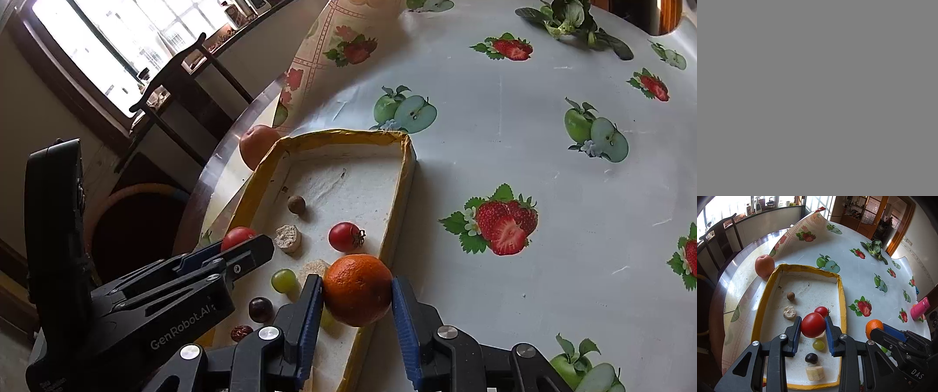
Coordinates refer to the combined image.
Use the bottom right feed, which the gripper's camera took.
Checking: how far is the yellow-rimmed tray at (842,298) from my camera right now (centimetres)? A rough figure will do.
23 centimetres

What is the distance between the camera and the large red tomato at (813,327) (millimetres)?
102 millimetres

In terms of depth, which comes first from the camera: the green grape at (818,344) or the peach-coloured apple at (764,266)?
The green grape

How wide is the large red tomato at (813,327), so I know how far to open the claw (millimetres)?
32 millimetres

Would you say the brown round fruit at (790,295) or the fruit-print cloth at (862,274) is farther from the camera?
The fruit-print cloth

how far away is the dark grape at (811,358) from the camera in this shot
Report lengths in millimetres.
158 millimetres

